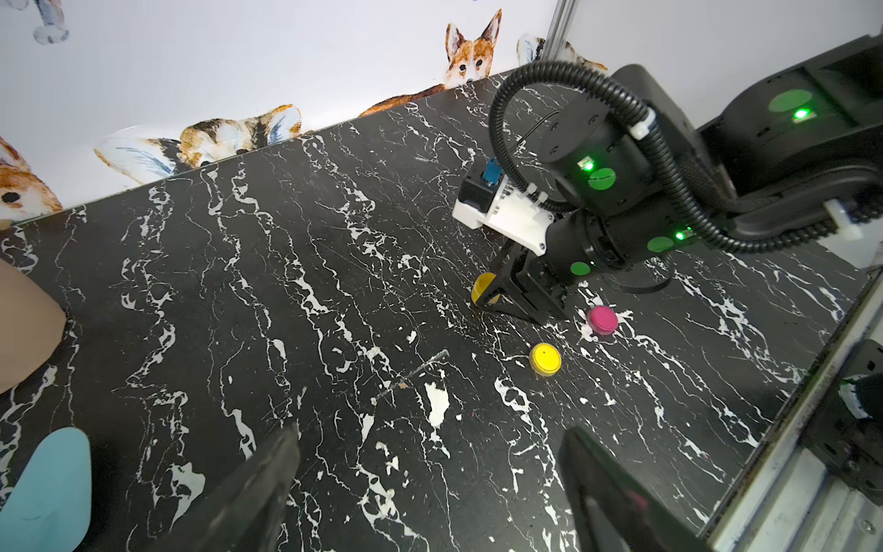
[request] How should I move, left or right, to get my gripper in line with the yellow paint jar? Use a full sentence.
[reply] Measured against the claw, the yellow paint jar lies right.
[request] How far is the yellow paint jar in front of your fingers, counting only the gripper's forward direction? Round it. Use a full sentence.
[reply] To be level with the yellow paint jar, the gripper must still advance 0.21 m.
